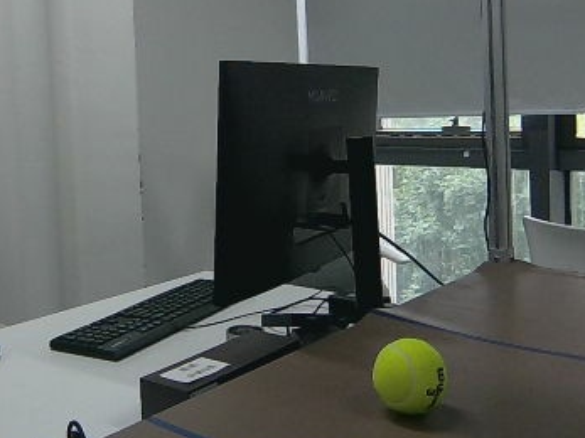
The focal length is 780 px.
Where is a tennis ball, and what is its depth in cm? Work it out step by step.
Position in the image: (408, 368)
Opposite edges: (409, 339), (409, 413)
Span in the image = 413 − 339 = 74 px
Real span ≈ 6.6 cm
Distance = focal length × real span / span in the image = 780 × 6.6 / 74 = 69.6 cm
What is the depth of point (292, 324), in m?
1.216
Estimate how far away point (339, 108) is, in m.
1.260
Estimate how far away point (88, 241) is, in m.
2.486
